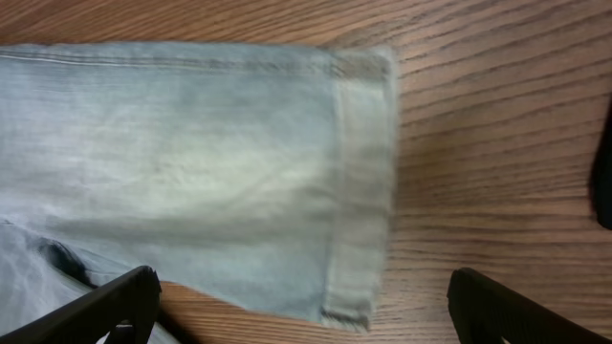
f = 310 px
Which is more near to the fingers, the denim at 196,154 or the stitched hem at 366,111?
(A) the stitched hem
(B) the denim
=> (A) the stitched hem
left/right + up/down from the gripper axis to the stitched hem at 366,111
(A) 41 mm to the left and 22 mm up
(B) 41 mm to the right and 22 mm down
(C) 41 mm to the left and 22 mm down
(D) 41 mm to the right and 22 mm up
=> (D) 41 mm to the right and 22 mm up
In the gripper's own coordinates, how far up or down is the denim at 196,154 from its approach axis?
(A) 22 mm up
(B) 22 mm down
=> (B) 22 mm down
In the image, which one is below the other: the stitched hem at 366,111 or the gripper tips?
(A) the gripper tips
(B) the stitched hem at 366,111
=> (A) the gripper tips
